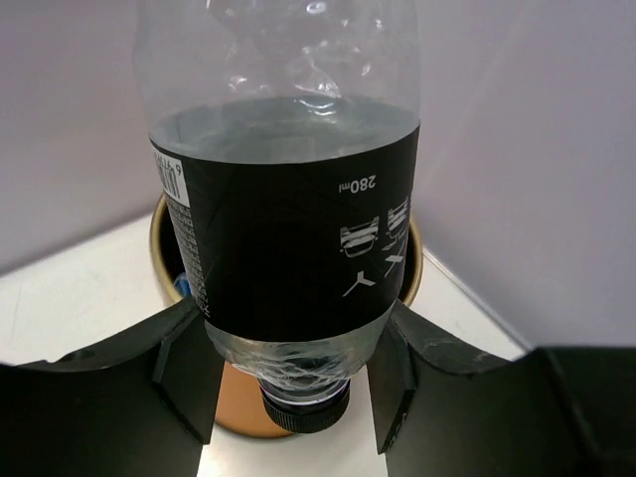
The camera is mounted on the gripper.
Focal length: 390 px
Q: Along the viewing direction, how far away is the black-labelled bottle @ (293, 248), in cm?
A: 8.2
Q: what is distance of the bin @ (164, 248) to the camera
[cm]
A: 30.2
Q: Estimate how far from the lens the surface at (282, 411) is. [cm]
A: 13.0
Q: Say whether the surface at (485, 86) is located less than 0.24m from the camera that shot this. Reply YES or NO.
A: NO
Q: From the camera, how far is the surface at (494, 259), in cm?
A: 63.1
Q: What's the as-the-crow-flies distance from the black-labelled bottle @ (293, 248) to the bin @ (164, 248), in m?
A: 0.246
